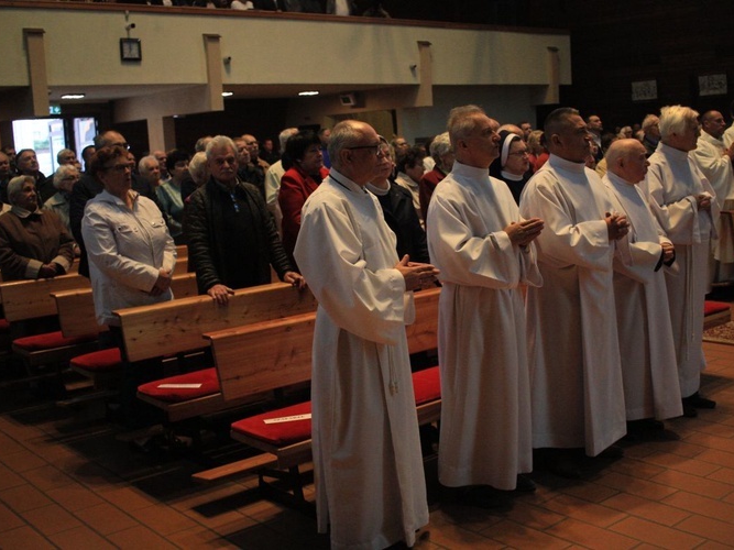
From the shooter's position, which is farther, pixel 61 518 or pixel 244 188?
pixel 244 188

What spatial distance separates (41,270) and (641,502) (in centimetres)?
445

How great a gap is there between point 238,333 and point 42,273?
8.94ft

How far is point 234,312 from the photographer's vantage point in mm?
5092

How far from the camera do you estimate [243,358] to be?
445 centimetres

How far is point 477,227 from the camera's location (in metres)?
4.19

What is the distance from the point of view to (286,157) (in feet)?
18.6

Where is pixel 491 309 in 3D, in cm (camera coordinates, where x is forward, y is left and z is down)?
(414, -56, 16)

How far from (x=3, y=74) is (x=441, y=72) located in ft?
23.3

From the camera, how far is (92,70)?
11468 mm

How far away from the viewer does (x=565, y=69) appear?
17156 mm

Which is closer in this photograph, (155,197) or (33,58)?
(155,197)

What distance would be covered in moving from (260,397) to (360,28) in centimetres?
1022

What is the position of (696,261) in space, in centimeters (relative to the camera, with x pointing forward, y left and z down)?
(543, -197, -8)

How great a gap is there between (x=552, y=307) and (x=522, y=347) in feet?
1.50

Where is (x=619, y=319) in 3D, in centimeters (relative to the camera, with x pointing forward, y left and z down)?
(493, -137, 24)

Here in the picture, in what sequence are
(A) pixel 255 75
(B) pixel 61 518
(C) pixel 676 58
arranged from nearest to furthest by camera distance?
(B) pixel 61 518
(A) pixel 255 75
(C) pixel 676 58

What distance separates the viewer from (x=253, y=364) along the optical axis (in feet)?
14.7

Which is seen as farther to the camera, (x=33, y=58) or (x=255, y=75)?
(x=255, y=75)

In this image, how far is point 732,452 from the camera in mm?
4586

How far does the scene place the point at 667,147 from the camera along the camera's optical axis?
558 centimetres

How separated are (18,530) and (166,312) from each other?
1302mm

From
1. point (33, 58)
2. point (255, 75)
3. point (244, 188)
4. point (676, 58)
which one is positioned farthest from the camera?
point (676, 58)
